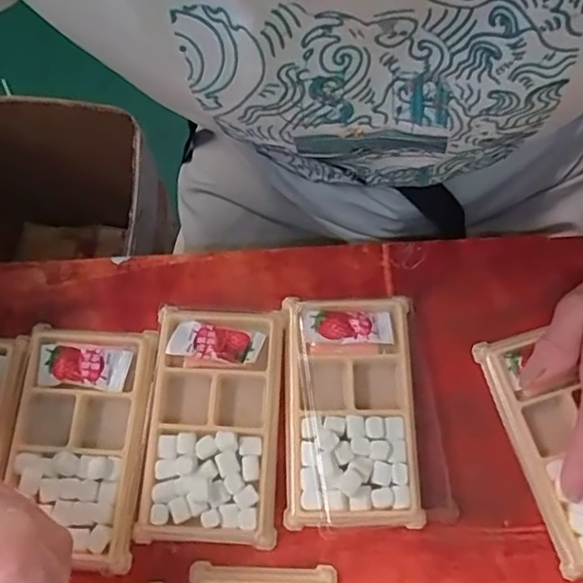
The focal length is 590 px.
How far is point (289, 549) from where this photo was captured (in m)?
0.34

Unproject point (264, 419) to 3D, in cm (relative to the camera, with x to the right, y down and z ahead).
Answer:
(-1.6, 7.7, 35.8)

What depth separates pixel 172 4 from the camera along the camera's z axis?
0.857 feet

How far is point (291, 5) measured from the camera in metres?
0.26

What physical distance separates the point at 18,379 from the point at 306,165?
23.2 centimetres

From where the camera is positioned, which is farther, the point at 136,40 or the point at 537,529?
the point at 537,529

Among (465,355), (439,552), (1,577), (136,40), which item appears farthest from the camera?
(465,355)

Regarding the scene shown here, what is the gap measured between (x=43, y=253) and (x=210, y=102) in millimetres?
804

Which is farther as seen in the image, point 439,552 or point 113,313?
point 113,313

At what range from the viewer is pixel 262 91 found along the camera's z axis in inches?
11.72

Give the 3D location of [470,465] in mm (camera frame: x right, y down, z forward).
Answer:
(108, 105, 357)

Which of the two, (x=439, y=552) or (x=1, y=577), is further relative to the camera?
(x=439, y=552)

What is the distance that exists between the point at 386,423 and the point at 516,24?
221mm

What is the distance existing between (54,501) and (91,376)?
7.3cm

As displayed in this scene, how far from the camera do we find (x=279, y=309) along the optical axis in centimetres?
38.8

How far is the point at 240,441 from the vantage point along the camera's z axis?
1.157ft

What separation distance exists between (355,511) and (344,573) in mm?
35

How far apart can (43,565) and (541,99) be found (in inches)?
12.13

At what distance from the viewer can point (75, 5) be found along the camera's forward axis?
0.850ft

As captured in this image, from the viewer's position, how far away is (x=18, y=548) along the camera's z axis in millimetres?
255

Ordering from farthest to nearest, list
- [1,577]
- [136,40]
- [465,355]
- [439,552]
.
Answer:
[465,355] > [439,552] > [136,40] > [1,577]

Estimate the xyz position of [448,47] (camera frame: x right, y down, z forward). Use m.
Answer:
(0.073, -0.113, 0.275)

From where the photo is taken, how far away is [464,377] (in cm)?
37.5
